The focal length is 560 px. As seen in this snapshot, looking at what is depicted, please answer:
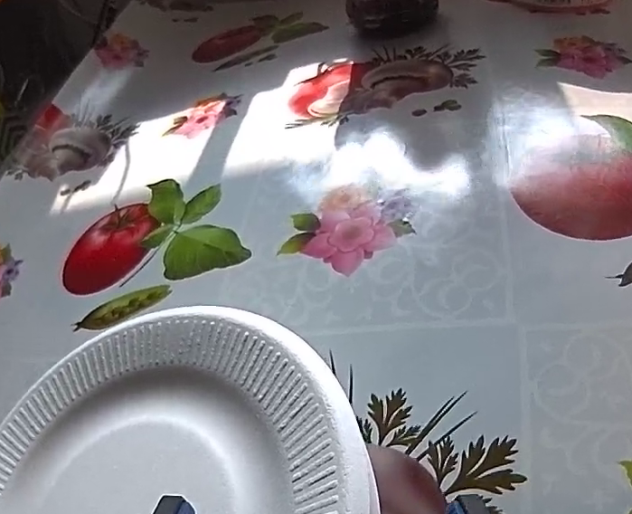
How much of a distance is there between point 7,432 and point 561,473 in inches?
8.27

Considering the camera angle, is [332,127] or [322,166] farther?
[332,127]

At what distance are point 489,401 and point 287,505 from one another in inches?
2.81

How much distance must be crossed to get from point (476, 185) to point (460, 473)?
0.422 feet

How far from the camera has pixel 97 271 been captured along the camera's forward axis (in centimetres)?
28.9

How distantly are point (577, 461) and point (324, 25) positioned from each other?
38.0 centimetres

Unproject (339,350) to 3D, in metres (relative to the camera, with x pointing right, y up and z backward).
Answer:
(0.008, -0.034, -0.199)

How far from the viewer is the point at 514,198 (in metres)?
0.222

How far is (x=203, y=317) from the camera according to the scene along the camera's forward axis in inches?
7.69

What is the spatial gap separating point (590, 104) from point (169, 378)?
0.235 meters

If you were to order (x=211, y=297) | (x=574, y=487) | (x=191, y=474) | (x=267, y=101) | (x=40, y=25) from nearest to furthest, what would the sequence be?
(x=574, y=487), (x=191, y=474), (x=211, y=297), (x=267, y=101), (x=40, y=25)

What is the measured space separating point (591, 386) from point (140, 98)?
0.404 m

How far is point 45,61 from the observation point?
1.999ft

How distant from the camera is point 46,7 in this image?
57.7 centimetres

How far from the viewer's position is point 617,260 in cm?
18.5

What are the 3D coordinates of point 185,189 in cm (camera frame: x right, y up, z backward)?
(-7.3, 4.0, -31.0)

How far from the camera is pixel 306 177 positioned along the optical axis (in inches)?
10.91

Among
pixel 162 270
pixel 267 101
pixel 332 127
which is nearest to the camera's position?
pixel 162 270

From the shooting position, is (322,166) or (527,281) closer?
(527,281)

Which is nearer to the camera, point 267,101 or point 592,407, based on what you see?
point 592,407

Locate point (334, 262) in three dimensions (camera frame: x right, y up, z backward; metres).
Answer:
(0.008, -0.002, -0.229)

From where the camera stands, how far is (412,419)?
16.9 centimetres

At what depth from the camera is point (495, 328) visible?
18.2 cm
